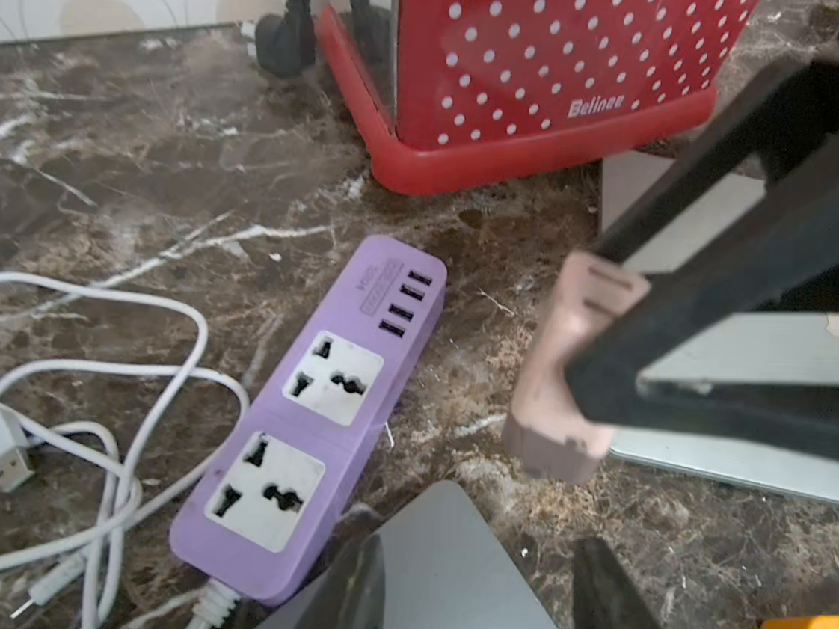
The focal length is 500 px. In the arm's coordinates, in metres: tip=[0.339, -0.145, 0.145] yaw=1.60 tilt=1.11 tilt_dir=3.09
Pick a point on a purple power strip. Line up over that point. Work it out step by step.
Purple power strip: at (264, 507)
Where the gripper would land: (429, 623)
Offset right in the image ≈ -0.066 m
Offset up in the image ≈ 0.034 m
Image right, in the arm's axes = (cos(yaw), sin(yaw)) = (cos(1.60), sin(1.60)) = (-0.029, 1.000)
Image up, in the arm's axes = (-sin(yaw), cos(yaw)) = (-1.000, -0.029)
Move = offset right · image right + offset up · image up = -0.066 · (-0.029, 1.000) + 0.034 · (-1.000, -0.029) = (-0.032, -0.067) m
Target = tip + move = (0.339, -0.145) + (-0.032, -0.067) = (0.307, -0.212) m
Distance to move = √((-0.032)² + (-0.067)²) = 0.074 m
Lined up before moving (within 0.02 m)? 0.074 ≥ 0.02, so no
